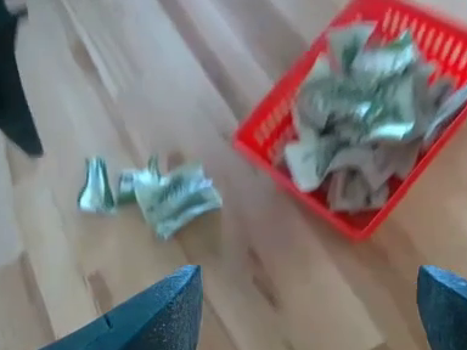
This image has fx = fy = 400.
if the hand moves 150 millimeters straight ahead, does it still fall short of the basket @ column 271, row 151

yes

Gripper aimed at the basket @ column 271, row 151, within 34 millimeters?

yes

